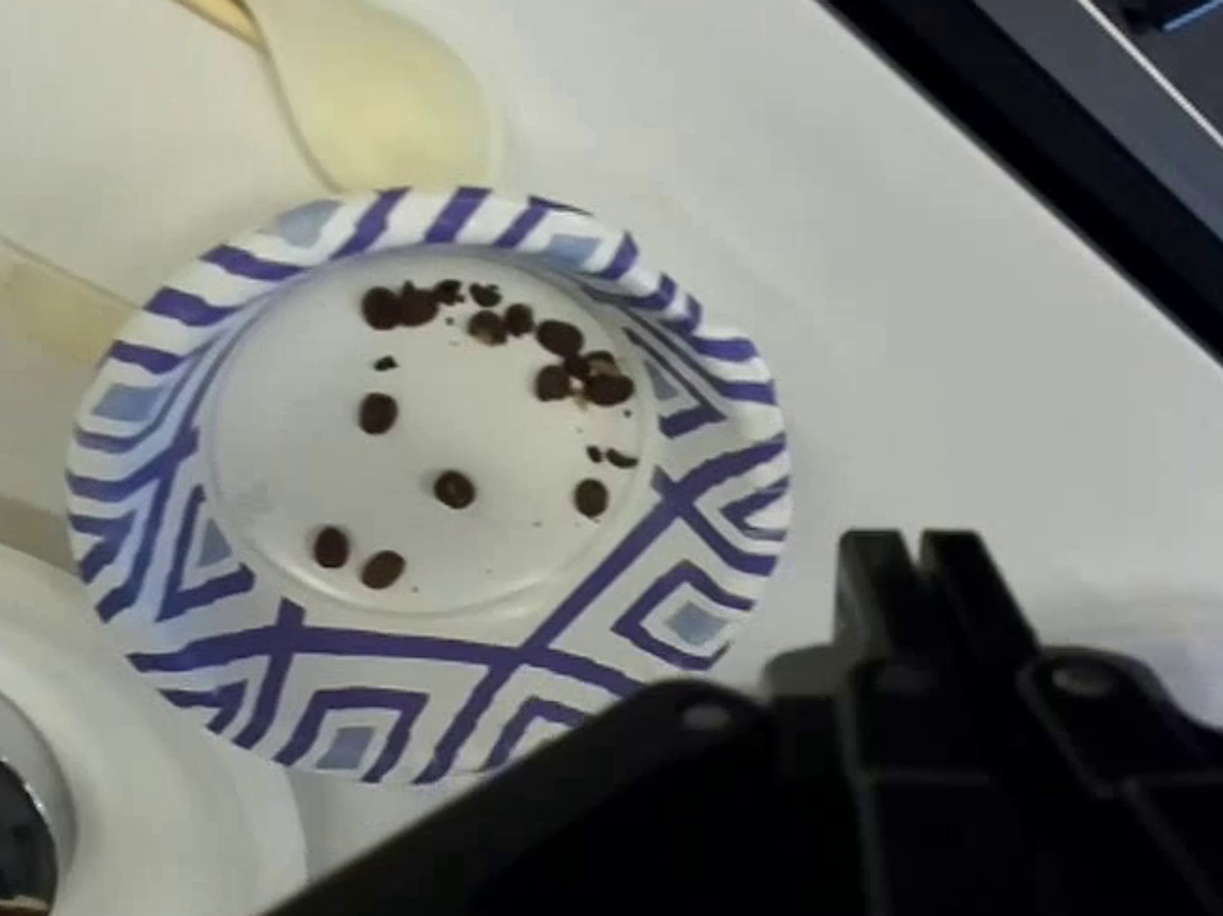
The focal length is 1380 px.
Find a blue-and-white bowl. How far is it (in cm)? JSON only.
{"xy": [413, 679], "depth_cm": 33.3}
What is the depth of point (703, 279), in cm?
30.8
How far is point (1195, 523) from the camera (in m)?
0.370
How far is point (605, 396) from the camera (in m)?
0.316
